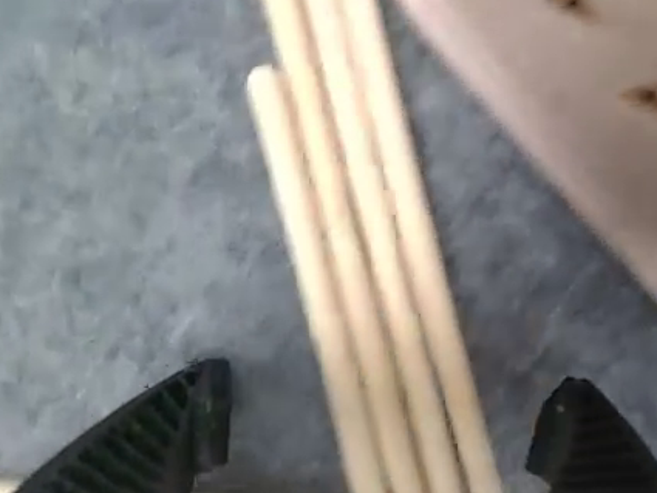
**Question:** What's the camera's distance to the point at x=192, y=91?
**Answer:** Roughly 13.2cm from the viewpoint.

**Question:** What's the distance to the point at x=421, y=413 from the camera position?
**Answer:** 13.9cm or so.

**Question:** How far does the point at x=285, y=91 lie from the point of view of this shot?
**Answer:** The depth is 13.1cm.

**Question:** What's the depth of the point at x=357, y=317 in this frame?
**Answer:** That's 13.6cm.

